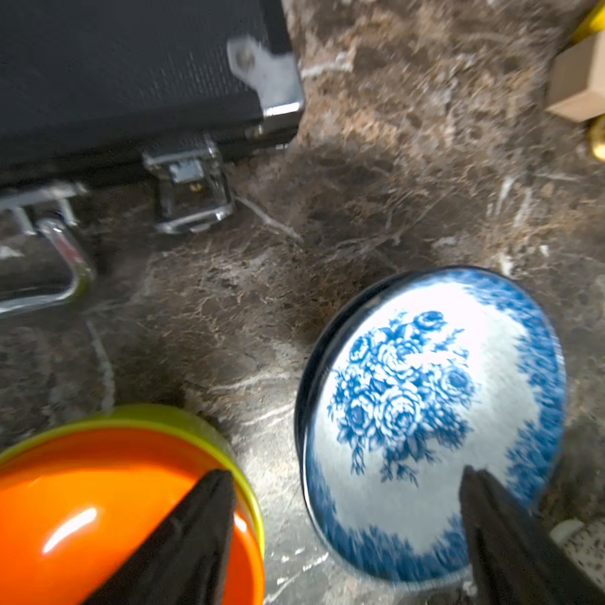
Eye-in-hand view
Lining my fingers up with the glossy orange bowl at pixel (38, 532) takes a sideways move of 11.7 centimeters left.
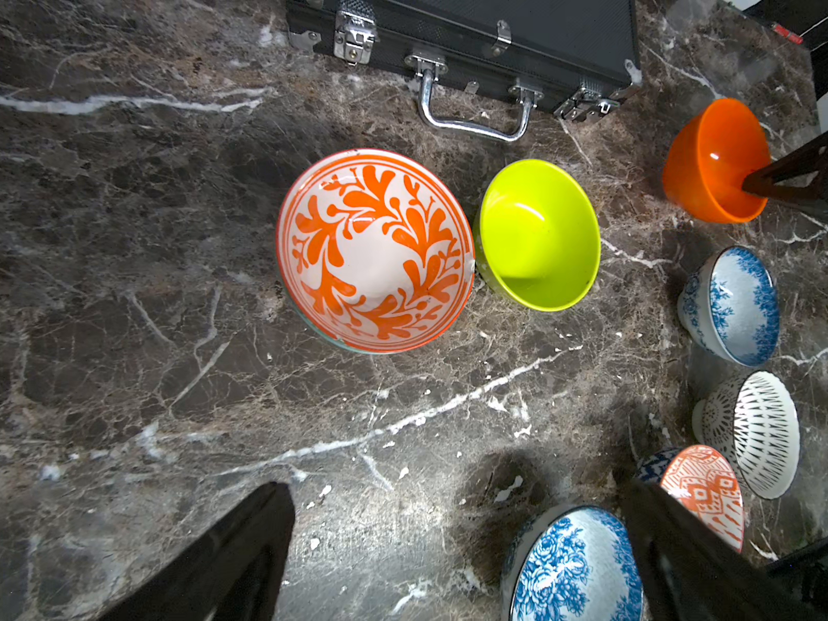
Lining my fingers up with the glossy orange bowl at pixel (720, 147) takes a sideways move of 28.1 centimeters right.
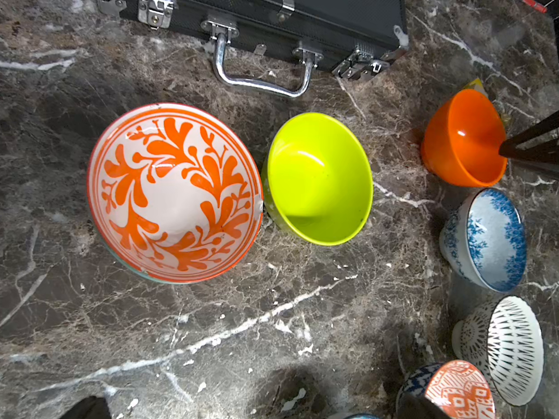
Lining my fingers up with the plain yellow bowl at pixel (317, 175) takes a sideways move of 6.4 centimeters right.
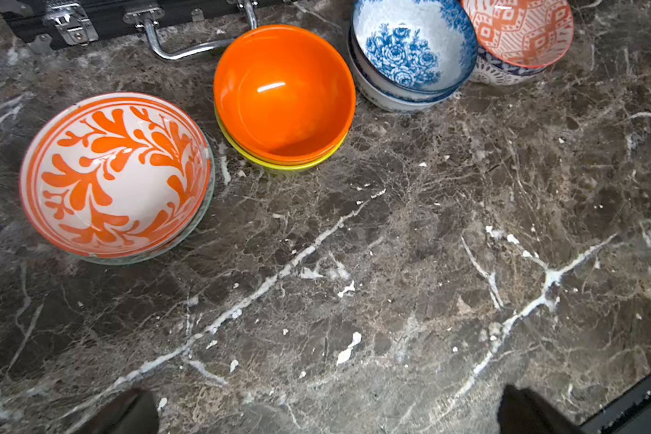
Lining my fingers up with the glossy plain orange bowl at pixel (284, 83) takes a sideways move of 3.7 centimeters left.
